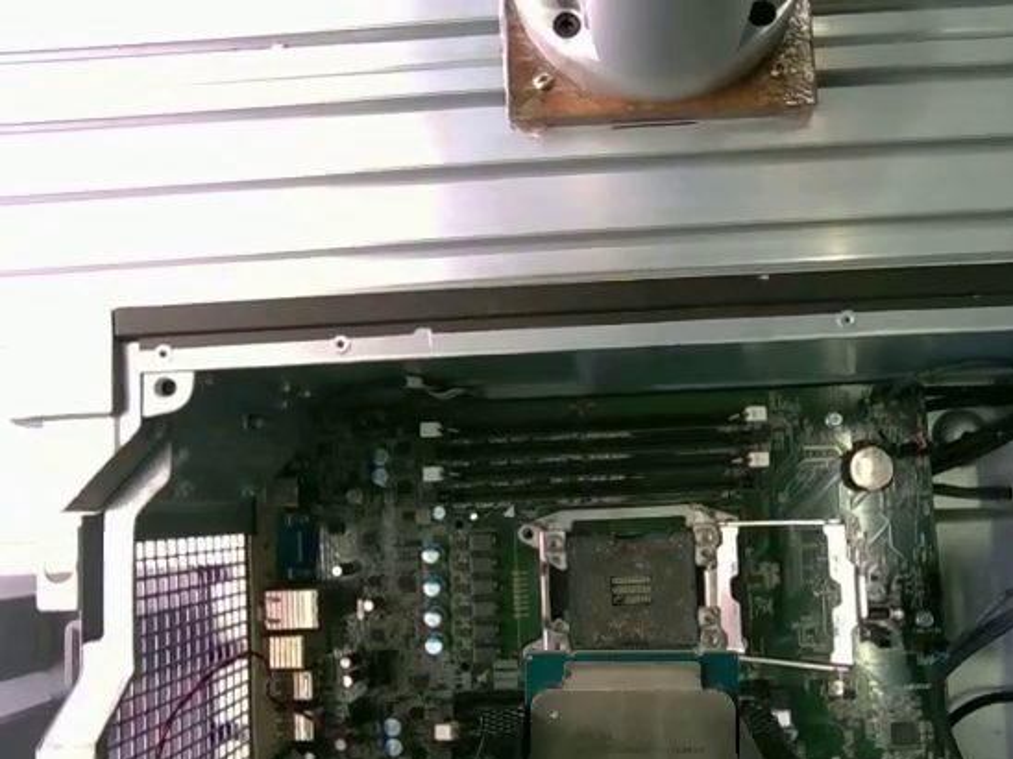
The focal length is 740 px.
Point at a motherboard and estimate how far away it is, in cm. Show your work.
Location: (466, 530)
Endpoints: (265, 602), (939, 602)
Size in pixels = 939 - 265 = 674 px
Actual size ≈ 30.3 cm
Depth = focal length · actual size / size in pixels = 740 · 30.3 / 674 = 33.3 cm
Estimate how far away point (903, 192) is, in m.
0.37
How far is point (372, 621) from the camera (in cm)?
34.2
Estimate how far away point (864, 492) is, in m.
0.34
